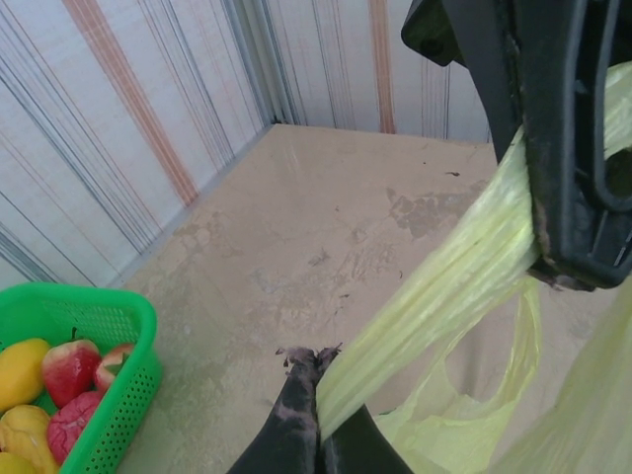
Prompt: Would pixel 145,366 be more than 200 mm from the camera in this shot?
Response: yes

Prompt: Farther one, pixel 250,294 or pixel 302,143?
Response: pixel 302,143

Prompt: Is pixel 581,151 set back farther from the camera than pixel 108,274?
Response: no

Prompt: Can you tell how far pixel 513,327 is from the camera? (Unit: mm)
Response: 410 mm

